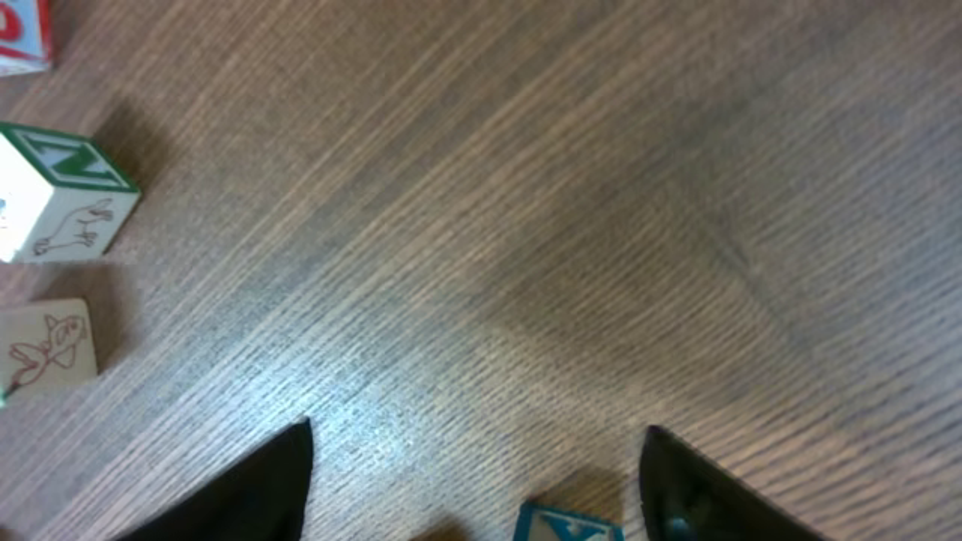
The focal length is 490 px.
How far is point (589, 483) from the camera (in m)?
0.140
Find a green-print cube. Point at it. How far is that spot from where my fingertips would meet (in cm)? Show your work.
Where the fingertips would meet: pixel (475, 449), depth ≈ 9.5 cm
Green-print cube: pixel (68, 194), depth ≈ 14.1 cm
Ahead = object depth - fingertip depth = 14.1 - 9.5 = 4.6 cm
Right of the fingertips ≈ -11.9 cm
Down from the fingertips ≈ -5.7 cm
Total distance = √(ahead² + right² + down²) = √(4.6² + (-11.9)² + (-5.7)²) = 14.0 cm
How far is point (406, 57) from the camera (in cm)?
14.1
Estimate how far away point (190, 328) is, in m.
0.167
